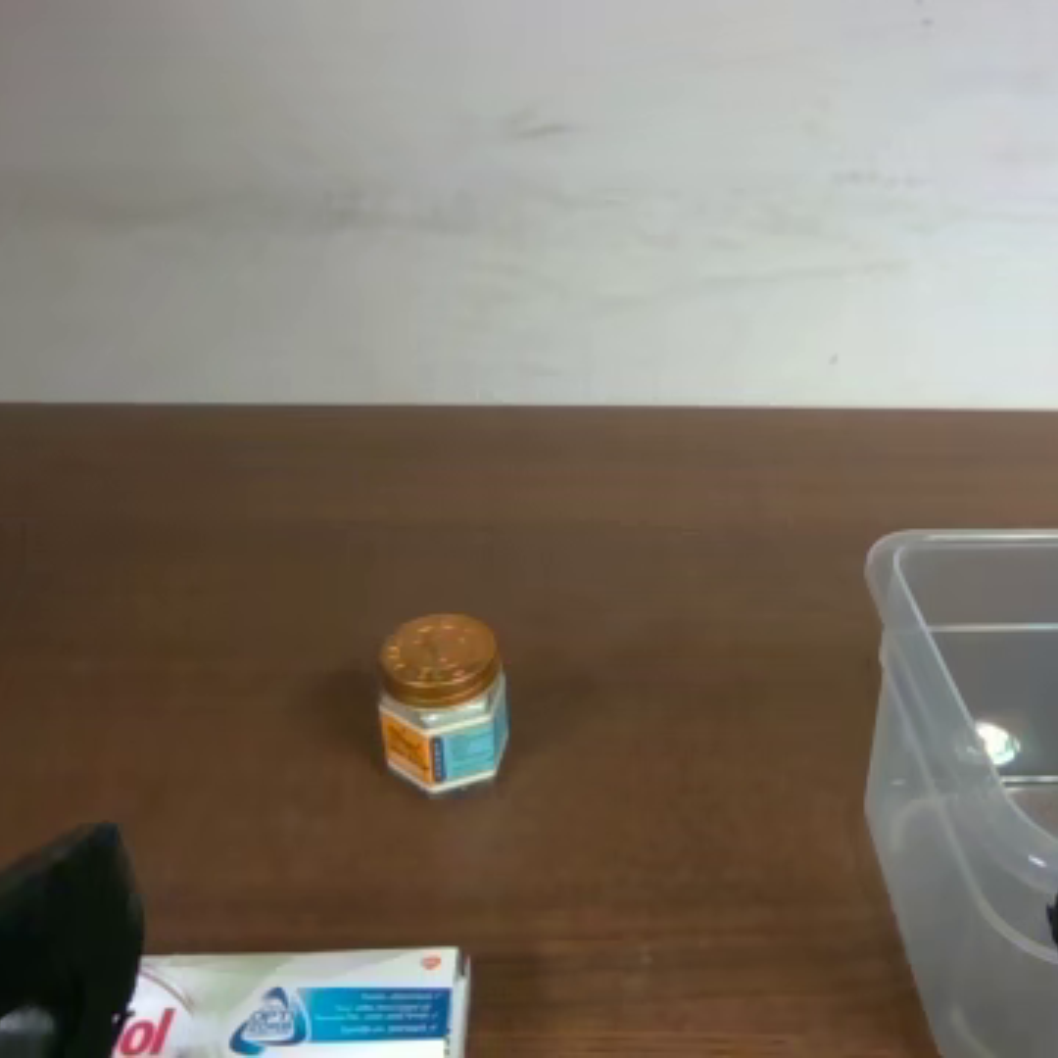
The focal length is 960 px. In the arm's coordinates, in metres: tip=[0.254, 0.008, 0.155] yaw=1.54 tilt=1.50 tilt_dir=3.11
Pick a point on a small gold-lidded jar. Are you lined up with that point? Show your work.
Small gold-lidded jar: pixel (439, 659)
Going straight down, the gripper lands: below the image
Gap right in the image ≈ -0.057 m
Gap up in the image ≈ 0.194 m
Image right, in the arm's axes = (cos(yaw), sin(yaw)) = (cos(1.54), sin(1.54)) = (0.031, 1.000)
Image up, in the arm's axes = (-sin(yaw), cos(yaw)) = (-1.000, 0.031)
Move = gap right × image right + gap up × image up = -0.057 × (0.031, 1.000) + 0.194 × (-1.000, 0.031) = (-0.196, -0.051) m
New position = tip + move = (0.254, 0.008) + (-0.196, -0.051) = (0.058, -0.043) m
Distance to move = √((-0.196)² + (-0.051)²) = 0.203 m
Lined up (within 0.02 m)? 0.203 ≥ 0.02, so no
